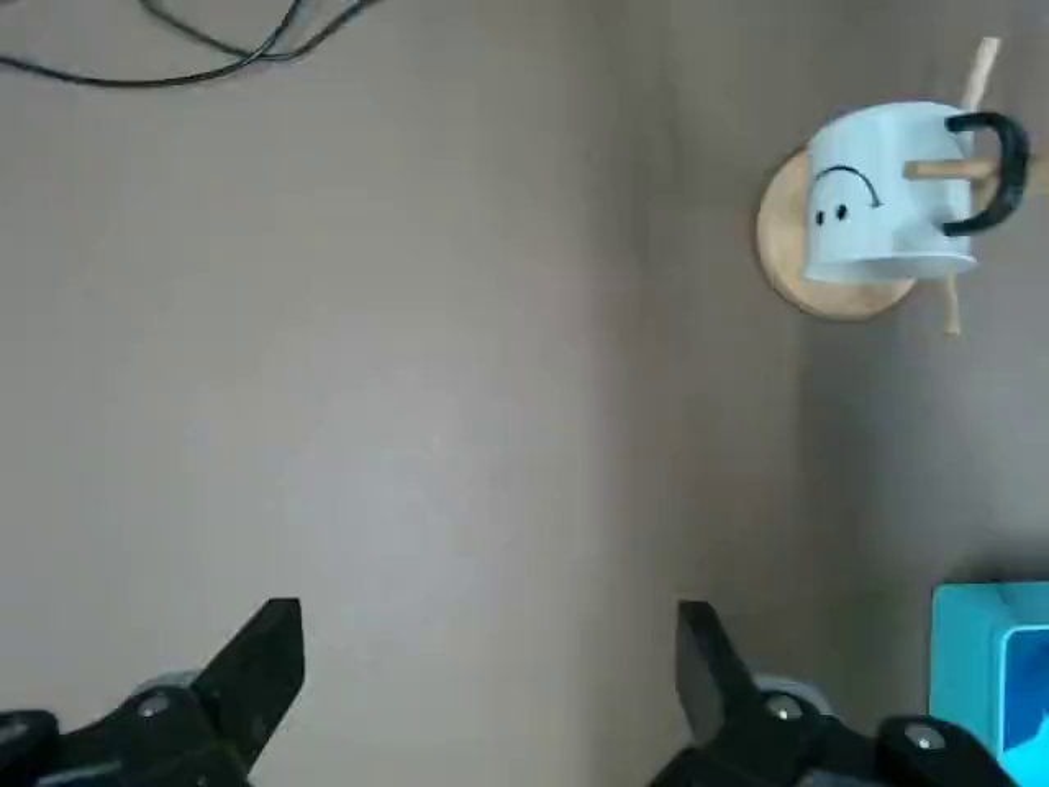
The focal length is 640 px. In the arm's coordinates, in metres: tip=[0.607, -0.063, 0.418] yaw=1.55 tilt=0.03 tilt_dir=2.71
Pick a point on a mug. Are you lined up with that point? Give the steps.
Mug: pixel (879, 225)
Going straight down, the gripper lands at: (519, 414)
Error right in the picture ~ 0.205 m
Error up in the picture ~ 0.128 m
Picture right, in the arm's axes = (cos(yaw), sin(yaw)) = (cos(1.55), sin(1.55)) = (0.021, 1.000)
Picture up, in the arm's axes = (-sin(yaw), cos(yaw)) = (-1.000, 0.021)
Move = error right * picture right + error up * picture up = 0.205 * (0.021, 1.000) + 0.128 * (-1.000, 0.021) = (-0.124, 0.208) m
Target = tip + move = (0.607, -0.063) + (-0.124, 0.208) = (0.483, 0.145) m
Length of the move = sqrt((-0.124)**2 + 0.208**2) = 0.242 m
Lined up (within 0.02 m)? 0.242 >= 0.02, so no
